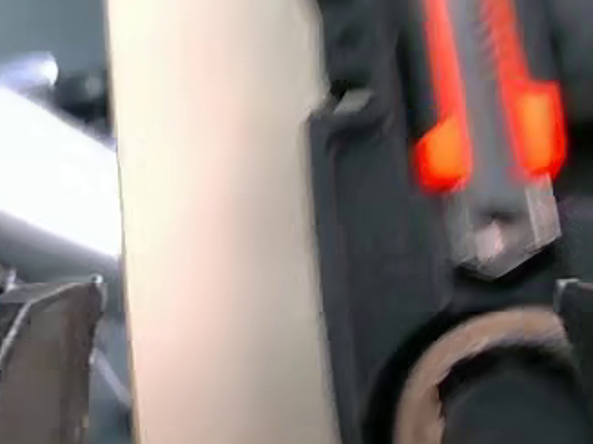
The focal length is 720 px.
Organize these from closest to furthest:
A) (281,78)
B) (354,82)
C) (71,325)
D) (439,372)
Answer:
1. (71,325)
2. (439,372)
3. (354,82)
4. (281,78)

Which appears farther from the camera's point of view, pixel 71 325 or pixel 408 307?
pixel 408 307

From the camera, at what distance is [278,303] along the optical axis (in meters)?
0.165

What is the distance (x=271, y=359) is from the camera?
160 millimetres

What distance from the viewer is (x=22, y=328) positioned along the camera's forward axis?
0.237ft

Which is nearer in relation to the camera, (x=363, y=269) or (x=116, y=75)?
(x=363, y=269)

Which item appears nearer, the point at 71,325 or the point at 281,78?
the point at 71,325

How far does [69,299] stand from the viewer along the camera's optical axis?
8.9cm

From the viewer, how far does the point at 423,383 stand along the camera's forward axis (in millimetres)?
131

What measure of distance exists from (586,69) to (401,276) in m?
0.061

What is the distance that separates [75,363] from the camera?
0.088 meters

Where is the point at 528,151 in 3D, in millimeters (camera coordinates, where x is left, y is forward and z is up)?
(-47, 148, 14)

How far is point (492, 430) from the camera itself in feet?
0.435

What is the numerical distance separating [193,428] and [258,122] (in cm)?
7.8

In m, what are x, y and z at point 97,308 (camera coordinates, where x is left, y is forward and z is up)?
(0.028, 0.101, -0.012)

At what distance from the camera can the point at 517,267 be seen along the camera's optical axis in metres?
0.143

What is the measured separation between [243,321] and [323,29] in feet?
0.222

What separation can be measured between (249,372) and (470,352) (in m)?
0.051

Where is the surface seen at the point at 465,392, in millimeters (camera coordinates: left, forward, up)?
(-32, 136, -33)

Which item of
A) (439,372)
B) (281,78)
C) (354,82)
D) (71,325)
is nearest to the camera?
(71,325)

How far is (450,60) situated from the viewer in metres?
0.159

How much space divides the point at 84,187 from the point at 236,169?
9.49 inches

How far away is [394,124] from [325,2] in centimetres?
3.5
